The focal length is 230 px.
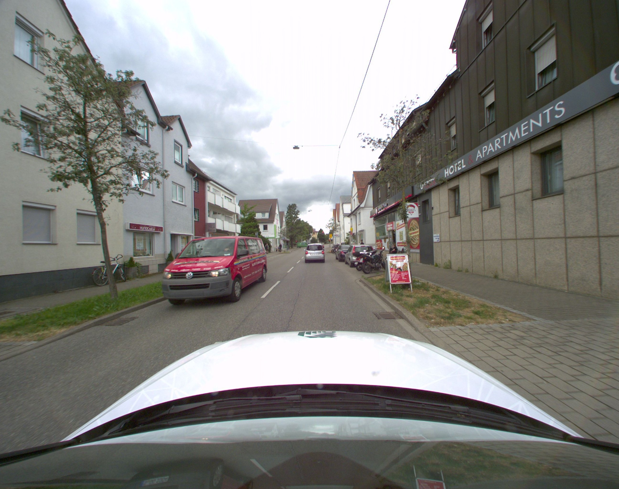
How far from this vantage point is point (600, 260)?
5.16 m

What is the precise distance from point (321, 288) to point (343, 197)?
1905 inches

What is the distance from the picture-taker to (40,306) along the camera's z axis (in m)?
6.40

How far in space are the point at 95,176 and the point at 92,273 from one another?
5475 mm

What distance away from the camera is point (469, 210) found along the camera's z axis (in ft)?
31.0

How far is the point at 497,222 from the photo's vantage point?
316 inches

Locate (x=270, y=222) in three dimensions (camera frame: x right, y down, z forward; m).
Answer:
(-9.72, -4.66, 52.14)

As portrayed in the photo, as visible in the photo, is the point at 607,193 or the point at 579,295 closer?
the point at 607,193

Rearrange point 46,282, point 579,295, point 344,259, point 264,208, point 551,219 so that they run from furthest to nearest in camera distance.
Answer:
point 264,208
point 344,259
point 46,282
point 551,219
point 579,295

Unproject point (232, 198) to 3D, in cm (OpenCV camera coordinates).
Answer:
(-1213, -657, 3443)

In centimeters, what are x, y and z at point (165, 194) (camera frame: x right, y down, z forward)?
(-956, -307, 1492)

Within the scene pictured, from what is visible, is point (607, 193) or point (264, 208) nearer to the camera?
point (607, 193)

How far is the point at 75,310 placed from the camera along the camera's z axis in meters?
5.69

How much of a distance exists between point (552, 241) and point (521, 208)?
52.5 inches

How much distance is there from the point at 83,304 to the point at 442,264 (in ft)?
45.9

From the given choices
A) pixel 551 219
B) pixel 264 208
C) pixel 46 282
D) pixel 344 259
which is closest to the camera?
pixel 551 219

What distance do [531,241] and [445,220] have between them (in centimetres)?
461

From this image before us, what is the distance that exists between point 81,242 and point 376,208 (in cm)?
2029

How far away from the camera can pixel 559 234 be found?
6.02 meters

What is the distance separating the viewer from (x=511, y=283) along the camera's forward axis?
7006mm

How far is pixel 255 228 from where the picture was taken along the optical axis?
46.4m

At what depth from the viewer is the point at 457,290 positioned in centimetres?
667

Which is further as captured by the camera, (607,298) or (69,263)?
(69,263)
